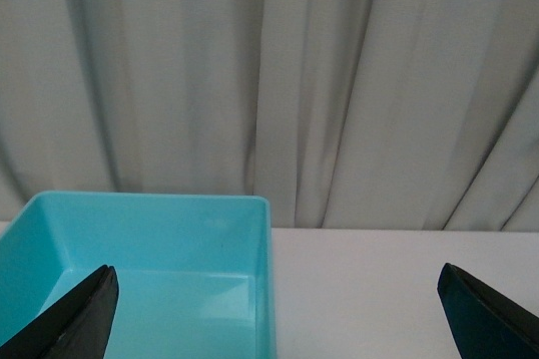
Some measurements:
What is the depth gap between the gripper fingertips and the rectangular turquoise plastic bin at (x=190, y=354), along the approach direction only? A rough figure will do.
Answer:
165 millimetres along the approach axis.
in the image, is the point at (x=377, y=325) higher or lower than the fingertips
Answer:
In the image, the point at (x=377, y=325) appears lower than the fingertips.
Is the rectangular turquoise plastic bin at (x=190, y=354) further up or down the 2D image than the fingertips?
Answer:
In the 2D image, the rectangular turquoise plastic bin at (x=190, y=354) appears further down.
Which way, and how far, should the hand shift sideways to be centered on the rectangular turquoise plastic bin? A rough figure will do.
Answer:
I'd say 51 millimetres to the left.
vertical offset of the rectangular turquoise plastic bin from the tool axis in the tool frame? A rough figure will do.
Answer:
253 millimetres down in the wrist view.
